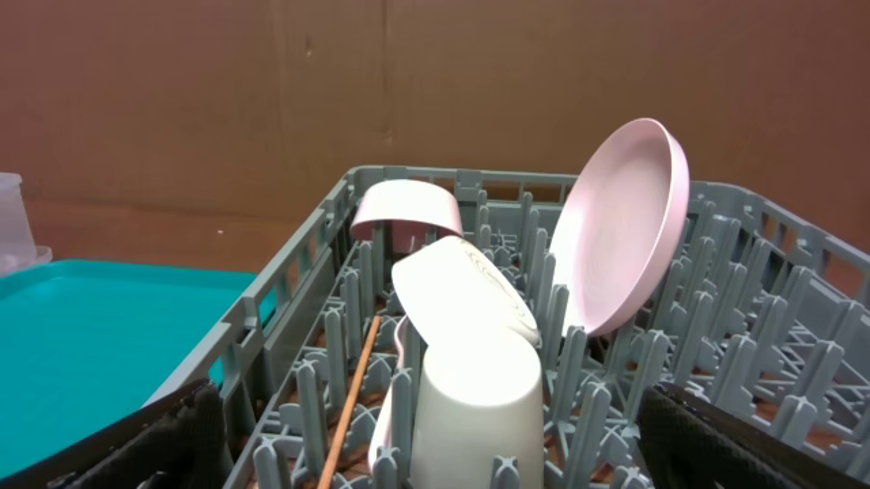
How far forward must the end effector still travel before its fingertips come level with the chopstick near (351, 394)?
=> About 165 mm
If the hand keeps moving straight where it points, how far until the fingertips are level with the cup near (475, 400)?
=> About 76 mm
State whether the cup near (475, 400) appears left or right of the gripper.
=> Right
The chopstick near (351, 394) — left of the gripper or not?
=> Yes
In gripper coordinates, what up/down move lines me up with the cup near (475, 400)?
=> 73 mm down
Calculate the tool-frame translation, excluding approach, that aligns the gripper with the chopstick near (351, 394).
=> 57 mm left and 155 mm down
